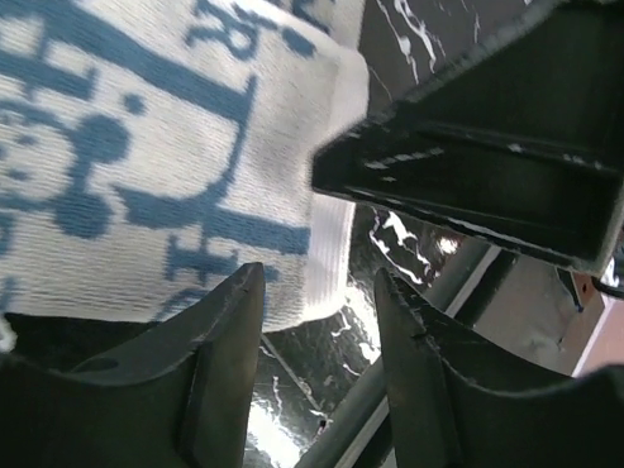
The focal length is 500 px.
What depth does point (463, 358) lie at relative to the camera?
0.082 metres

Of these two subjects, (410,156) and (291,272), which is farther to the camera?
(291,272)

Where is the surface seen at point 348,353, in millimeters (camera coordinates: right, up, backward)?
(16, -51, -210)

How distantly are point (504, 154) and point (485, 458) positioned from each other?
86mm

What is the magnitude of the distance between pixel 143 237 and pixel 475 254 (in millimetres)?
187

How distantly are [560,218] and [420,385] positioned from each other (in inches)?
2.54

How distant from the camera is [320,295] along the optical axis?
176mm

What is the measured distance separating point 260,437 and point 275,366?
0.027m

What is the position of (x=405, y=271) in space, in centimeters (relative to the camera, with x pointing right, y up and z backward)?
(4.3, -1.7, -22.8)

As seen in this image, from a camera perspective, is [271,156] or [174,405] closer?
[174,405]

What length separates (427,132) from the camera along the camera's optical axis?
128 millimetres

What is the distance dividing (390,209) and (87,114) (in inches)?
3.34

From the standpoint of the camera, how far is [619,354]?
403 mm

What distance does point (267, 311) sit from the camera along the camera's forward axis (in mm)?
164

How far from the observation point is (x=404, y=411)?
104mm

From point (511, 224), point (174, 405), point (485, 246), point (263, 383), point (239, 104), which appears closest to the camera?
point (174, 405)

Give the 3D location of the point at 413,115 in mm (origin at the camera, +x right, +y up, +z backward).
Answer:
(27, 31, -128)

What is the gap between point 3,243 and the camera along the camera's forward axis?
0.387ft

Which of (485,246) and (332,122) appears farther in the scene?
(485,246)

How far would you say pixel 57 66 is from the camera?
12.3 centimetres

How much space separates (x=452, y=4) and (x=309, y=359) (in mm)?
177

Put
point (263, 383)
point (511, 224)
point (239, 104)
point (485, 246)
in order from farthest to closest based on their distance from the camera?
point (485, 246) → point (263, 383) → point (239, 104) → point (511, 224)

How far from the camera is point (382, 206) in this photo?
0.463 ft
